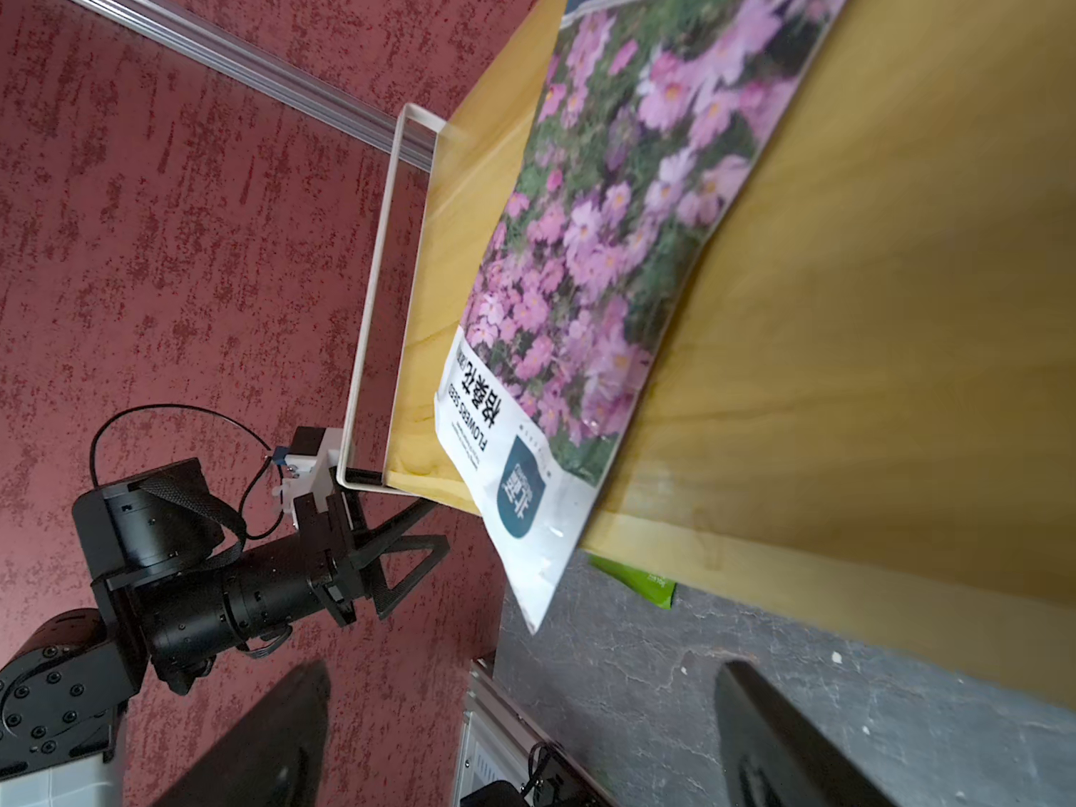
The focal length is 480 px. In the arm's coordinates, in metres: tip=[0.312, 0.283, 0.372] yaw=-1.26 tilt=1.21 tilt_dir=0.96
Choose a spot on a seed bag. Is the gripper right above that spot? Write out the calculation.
Seed bag: pixel (608, 245)
Going straight down, the gripper lands at: (600, 687)
Gap right in the image ~ 0.022 m
Gap up in the image ~ 0.093 m
Image right, in the arm's axes = (cos(yaw), sin(yaw)) = (cos(-1.26), sin(-1.26)) = (0.306, -0.952)
Image up, in the arm's axes = (-sin(yaw), cos(yaw)) = (0.952, 0.306)
Move = gap right * image right + gap up * image up = 0.022 * (0.306, -0.952) + 0.093 * (0.952, 0.306) = (0.095, 0.008) m
Goal = tip + move = (0.312, 0.283) + (0.095, 0.008) = (0.407, 0.291) m
Length of the move = sqrt(0.095**2 + 0.008**2) = 0.095 m
Lined up (within 0.02 m)? 0.095 >= 0.02, so no
